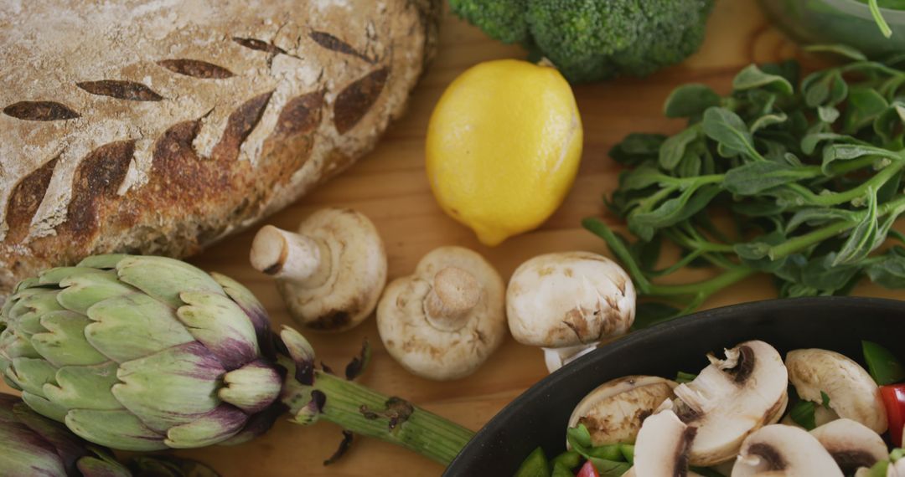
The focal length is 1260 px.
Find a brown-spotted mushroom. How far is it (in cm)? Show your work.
Pixel: (326, 268)
Opposite edges: (255, 240), (382, 289)
Size in pixels = √((382 - 255)² + (289 - 240)²) = 136 px
Real size ≈ 6.3 cm
Distance from the camera = focal length × real size / size in pixels = 1260 × 6.3 / 136 = 58.4 cm
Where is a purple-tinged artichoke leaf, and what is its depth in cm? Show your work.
Pixel: (170, 386)
Opposite edges: (116, 398), (225, 371)
Size in pixels = √((225 - 116)² + (398 - 371)²) = 112 px
Real size ≈ 4.5 cm
Distance from the camera = focal length × real size / size in pixels = 1260 × 4.5 / 112 = 50.6 cm
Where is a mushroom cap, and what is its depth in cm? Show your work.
Pixel: (431, 338)
Opposite edges: (395, 360), (495, 270)
Size in pixels = √((495 - 395)² + (360 - 270)²) = 135 px
Real size ≈ 6.1 cm
Distance from the camera = focal length × real size / size in pixels = 1260 × 6.1 / 135 = 56.9 cm
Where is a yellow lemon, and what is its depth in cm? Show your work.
Pixel: (504, 146)
Opposite edges: (481, 240), (524, 61)
Size in pixels = √((524 - 481)² + (240 - 61)²) = 184 px
Real size ≈ 8.3 cm
Distance from the camera = focal length × real size / size in pixels = 1260 × 8.3 / 184 = 56.8 cm
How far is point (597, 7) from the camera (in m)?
0.570
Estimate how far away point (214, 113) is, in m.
0.548
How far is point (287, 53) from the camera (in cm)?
56.0
